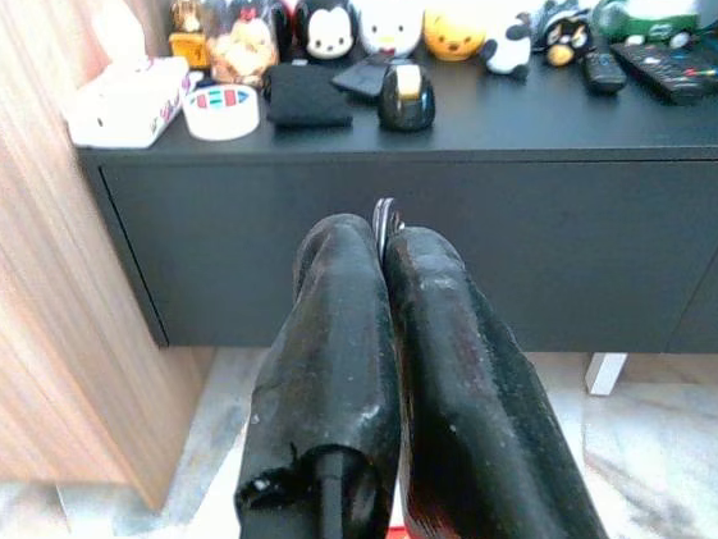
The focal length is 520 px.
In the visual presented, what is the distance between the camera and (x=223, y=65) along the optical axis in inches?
28.14

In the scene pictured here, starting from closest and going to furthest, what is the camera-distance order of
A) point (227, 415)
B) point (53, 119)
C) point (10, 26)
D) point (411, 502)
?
point (411, 502)
point (10, 26)
point (53, 119)
point (227, 415)

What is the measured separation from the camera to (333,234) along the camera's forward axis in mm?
82

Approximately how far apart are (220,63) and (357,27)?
0.226m

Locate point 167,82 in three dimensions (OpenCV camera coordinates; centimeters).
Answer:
(-23.8, -23.1, 62.6)

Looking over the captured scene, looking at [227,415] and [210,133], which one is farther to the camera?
[227,415]

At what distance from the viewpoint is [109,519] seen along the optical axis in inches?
32.15

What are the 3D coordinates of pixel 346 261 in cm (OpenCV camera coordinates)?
(-0.2, -0.1, 7.3)

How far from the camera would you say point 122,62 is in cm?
58.1

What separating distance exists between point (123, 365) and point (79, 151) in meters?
0.289

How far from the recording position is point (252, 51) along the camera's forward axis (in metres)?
0.716

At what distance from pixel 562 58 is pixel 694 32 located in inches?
9.38

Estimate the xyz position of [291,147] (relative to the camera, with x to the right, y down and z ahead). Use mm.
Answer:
(-79, -141, 589)

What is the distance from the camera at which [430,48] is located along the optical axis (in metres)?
0.802

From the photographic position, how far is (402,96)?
1.918 ft

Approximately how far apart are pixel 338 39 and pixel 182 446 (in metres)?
0.717

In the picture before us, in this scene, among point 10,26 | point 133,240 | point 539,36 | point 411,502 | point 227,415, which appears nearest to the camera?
point 411,502

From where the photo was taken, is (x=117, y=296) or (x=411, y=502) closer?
(x=411, y=502)

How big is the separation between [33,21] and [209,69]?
10.62 inches

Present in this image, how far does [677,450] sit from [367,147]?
29.57 inches

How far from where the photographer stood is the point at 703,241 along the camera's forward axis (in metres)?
0.635

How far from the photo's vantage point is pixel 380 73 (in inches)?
27.91
